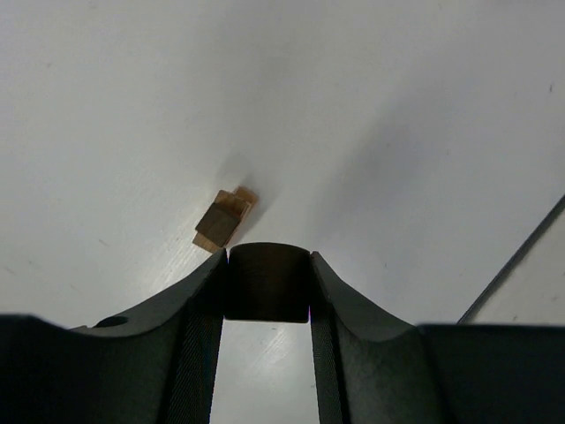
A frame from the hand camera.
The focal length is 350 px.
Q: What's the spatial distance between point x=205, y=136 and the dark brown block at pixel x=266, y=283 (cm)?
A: 29.8 centimeters.
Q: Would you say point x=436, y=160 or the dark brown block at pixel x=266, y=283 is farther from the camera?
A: Point x=436, y=160.
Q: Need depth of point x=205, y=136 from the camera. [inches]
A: 15.5 inches.
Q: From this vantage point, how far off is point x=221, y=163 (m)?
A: 0.395 meters.
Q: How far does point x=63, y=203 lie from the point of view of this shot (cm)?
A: 39.8 centimeters.
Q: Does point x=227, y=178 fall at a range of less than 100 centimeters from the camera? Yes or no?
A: Yes.
